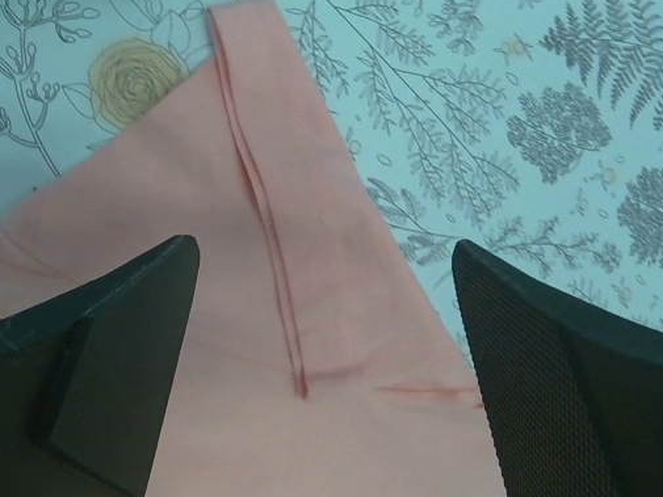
> does the pink fabric at (326,384) fall within 20 centimetres of gripper tips
Yes.
